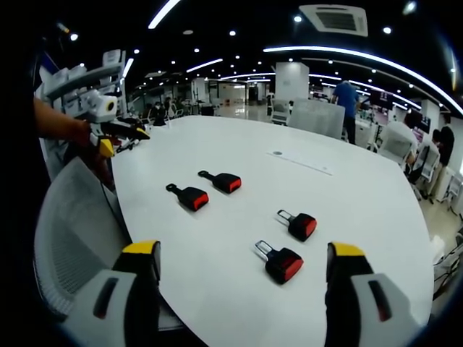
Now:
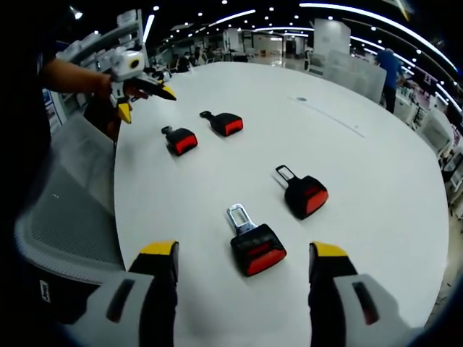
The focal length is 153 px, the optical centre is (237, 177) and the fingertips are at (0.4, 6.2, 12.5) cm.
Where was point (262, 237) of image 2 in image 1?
[287, 254]
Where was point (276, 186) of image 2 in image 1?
[280, 224]
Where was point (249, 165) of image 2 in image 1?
[255, 213]
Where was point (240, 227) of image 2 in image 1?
[268, 253]
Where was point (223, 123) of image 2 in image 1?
[226, 182]
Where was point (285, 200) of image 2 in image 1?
[289, 232]
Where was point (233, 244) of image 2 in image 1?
[267, 265]
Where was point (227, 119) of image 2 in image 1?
[228, 179]
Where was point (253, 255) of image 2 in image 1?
[285, 266]
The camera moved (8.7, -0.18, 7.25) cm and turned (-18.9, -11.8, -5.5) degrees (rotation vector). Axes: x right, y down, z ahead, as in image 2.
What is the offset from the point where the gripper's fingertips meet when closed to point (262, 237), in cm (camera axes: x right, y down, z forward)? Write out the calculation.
Match in image 1: (287, 254)
Lens distortion: too large to triangulate
Depth by eye ≈ 14.7 cm
Right of the camera ≈ 2.6 cm
Down from the camera ≈ 6.2 cm
From the fingertips = (right, down, depth) − fingertips = (2.6, 6.2, 14.7) − (0.4, 6.2, 12.5) = (2.2, 0.0, 2.2) cm
Between the fingers? no
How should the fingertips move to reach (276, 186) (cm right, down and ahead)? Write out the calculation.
Match in image 1: (280, 224)
Lens distortion: small
With the camera's turn undone = (280, 224) rotated by (18.9, 11.8, 5.5) degrees = (311, 179)
Disparity in x = 311 − 276 = 35 px
Pixels from centre = 311 − 237 = 74 px
Depth = (focal length × move right − pixels from centre × move ahead) / disparity = (153 × 8.7 − 74 × 7.25) / 35 = (1331.1 − 536.5) / 35 = 794.6 / 35 = 22.7 cm
Right of the camera ≈ 6.0 cm
Down from the camera ≈ 1.4 cm
From the fingertips = (right, down, depth) − fingertips = (6.0, 1.4, 22.7) − (0.4, 6.2, 12.5) = (5.6, -4.8, 10.2) cm
Between the fingers? no
